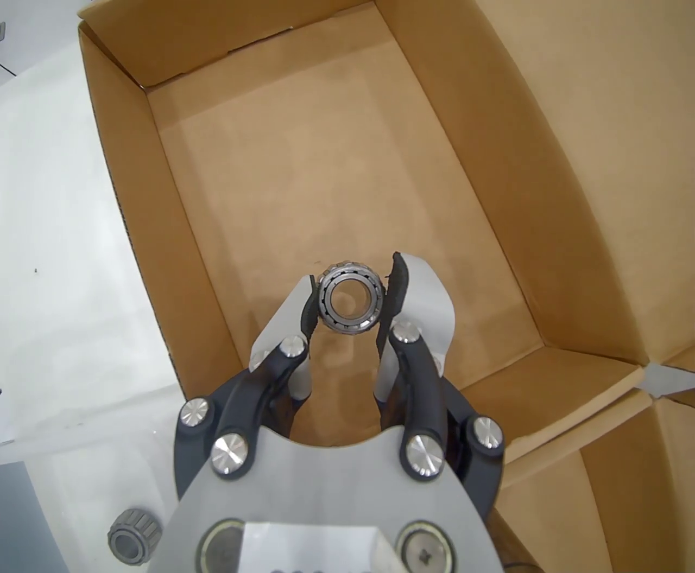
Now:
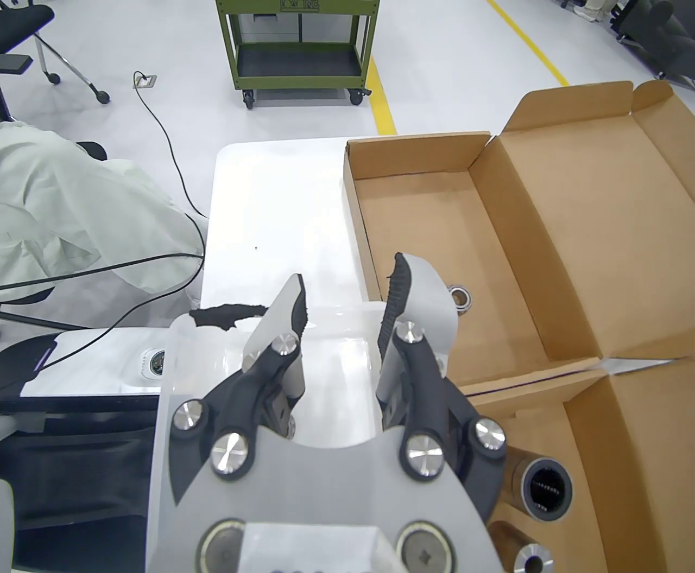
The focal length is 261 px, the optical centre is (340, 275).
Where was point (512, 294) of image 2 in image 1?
[477, 238]
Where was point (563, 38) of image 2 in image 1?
out of view
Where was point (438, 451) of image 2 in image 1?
on the gripper
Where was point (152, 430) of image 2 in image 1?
hidden
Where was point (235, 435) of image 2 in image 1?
on the gripper
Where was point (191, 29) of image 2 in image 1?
out of view
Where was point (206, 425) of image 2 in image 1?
on the gripper
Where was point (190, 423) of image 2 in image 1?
on the gripper
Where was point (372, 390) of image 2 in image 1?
hidden
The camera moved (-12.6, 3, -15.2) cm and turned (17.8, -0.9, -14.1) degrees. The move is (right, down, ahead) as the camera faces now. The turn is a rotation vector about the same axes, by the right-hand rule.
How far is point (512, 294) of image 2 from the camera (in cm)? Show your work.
Same point in image 1: (477, 238)
Lens distortion: small
With the camera's turn undone = (477, 238) rotated by (-17.8, 0.9, 14.1) degrees = (481, 356)
Shift in y = 356 − 294 = 62 px
Pixels from centre = 356 − 275 = 81 px
Depth = (focal length × move down − pixels from centre × move ahead) / shift = (261 × 3 − 81 × (-15.2)) / 62 = (783 − (-1231.2)) / 62 = 2014.2 / 62 = 32.5 cm
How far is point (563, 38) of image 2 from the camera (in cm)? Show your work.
Same point in image 1: out of view, so can't triangulate
Depth by eye ≈ 195.3 cm
